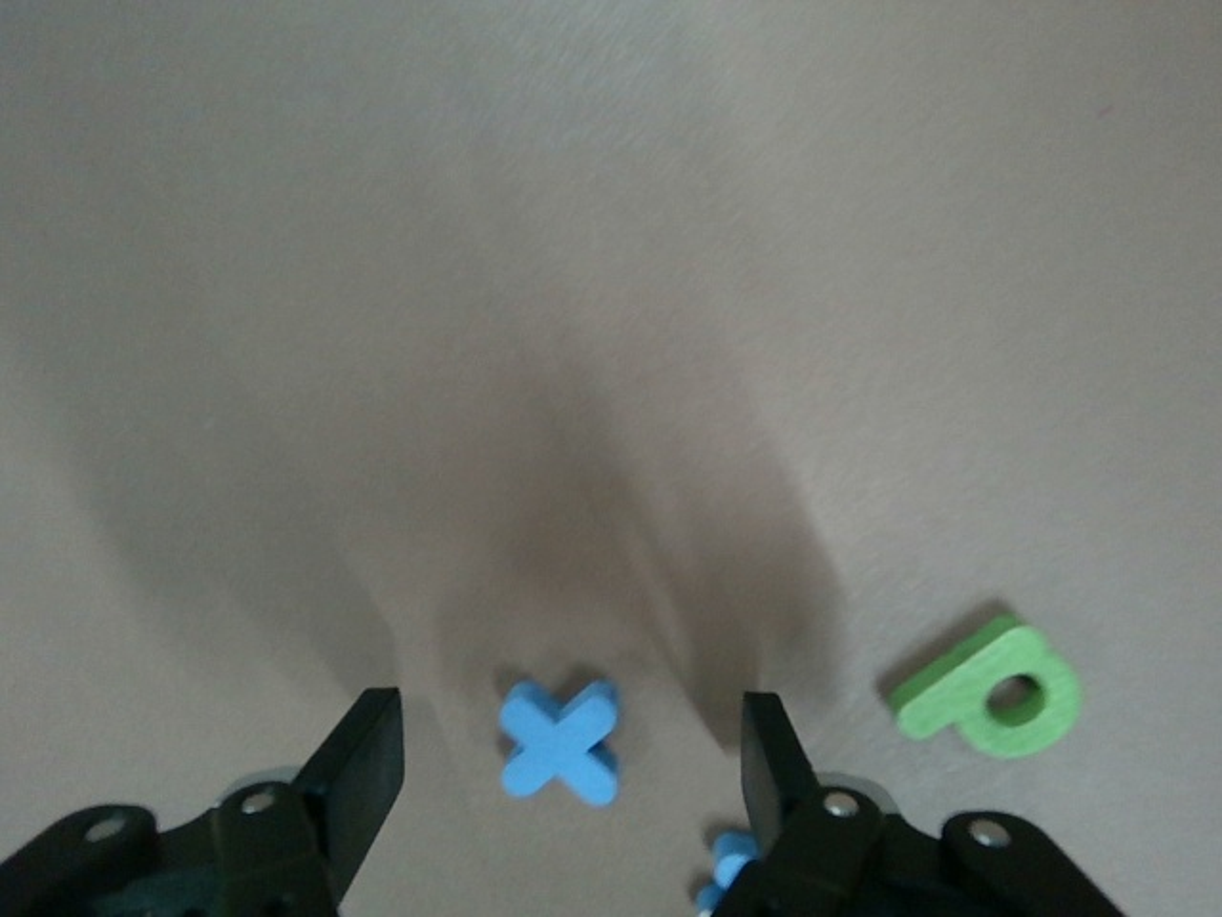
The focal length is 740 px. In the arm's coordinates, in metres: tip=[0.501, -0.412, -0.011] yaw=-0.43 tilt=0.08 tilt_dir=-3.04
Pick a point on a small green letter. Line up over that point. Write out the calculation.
Small green letter: at (948, 692)
Where the gripper would land: (570, 746)
Error right in the picture ~ 0.076 m
Error up in the picture ~ 0.018 m
Picture right, in the arm's axes = (cos(yaw), sin(yaw)) = (cos(-0.43), sin(-0.43)) = (0.909, -0.417)
Picture up, in the arm's axes = (-sin(yaw), cos(yaw)) = (0.417, 0.909)
Move = error right * picture right + error up * picture up = 0.076 * (0.909, -0.417) + 0.018 * (0.417, 0.909) = (0.077, -0.015) m
Goal = tip + move = (0.501, -0.412) + (0.077, -0.015) = (0.578, -0.427) m
Length of the move = sqrt(0.077**2 + (-0.015)**2) = 0.078 m
Lined up to begin with (within 0.02 m)? 0.078 >= 0.02, so no
